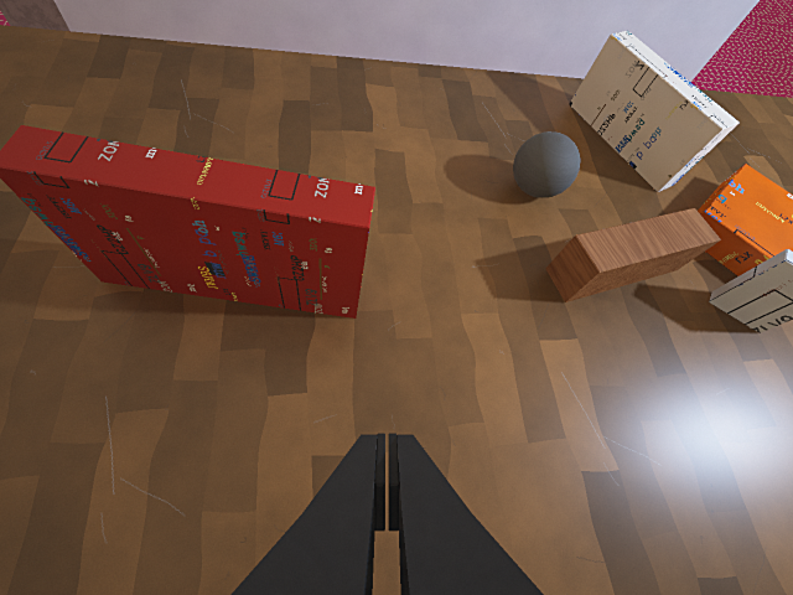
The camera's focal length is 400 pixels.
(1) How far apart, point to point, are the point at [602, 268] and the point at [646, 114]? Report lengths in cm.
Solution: 25
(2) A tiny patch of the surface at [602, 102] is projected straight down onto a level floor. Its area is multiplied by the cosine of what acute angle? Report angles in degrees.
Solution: 90
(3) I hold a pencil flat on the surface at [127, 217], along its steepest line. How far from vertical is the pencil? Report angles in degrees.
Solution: 0
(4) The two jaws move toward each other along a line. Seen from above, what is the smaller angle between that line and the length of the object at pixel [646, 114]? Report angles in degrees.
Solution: 61
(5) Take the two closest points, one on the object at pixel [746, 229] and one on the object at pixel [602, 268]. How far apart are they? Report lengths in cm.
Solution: 4
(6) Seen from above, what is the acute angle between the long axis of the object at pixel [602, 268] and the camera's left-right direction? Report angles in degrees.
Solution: 20
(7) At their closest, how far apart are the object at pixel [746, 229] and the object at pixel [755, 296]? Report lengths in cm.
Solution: 4
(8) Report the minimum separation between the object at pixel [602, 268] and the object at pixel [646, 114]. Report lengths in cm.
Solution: 8
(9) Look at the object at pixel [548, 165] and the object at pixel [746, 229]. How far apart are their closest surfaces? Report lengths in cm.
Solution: 14
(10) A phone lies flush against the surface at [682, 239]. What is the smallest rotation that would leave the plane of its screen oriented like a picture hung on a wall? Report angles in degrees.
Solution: 90
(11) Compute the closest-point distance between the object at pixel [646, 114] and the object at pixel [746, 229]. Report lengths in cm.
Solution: 4
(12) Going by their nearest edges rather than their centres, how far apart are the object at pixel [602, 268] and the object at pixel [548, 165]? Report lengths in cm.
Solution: 7
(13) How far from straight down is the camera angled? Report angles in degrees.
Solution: 29
